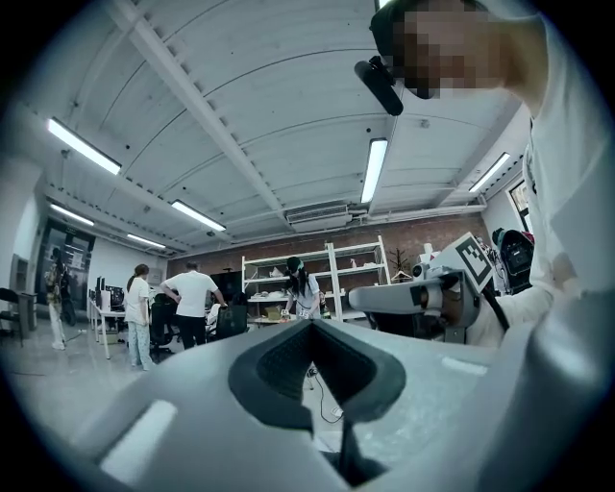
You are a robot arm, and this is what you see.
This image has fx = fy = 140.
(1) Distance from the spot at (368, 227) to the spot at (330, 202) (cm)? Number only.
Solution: 124.7
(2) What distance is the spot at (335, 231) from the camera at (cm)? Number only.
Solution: 367.8
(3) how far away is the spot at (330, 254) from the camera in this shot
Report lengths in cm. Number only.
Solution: 288.0
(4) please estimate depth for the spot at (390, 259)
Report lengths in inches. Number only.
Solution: 125.2
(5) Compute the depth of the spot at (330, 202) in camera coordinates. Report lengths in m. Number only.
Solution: 3.050
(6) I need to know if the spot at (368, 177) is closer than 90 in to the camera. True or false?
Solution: true
